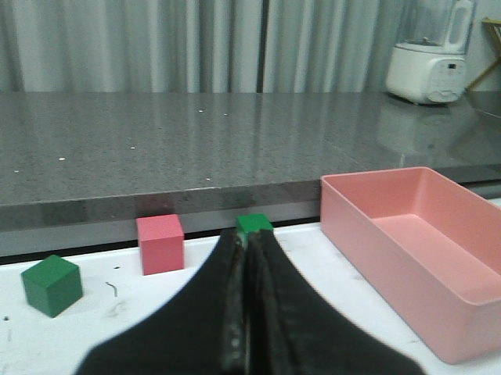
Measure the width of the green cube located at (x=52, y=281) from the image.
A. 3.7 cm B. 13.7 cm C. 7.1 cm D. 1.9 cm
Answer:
C
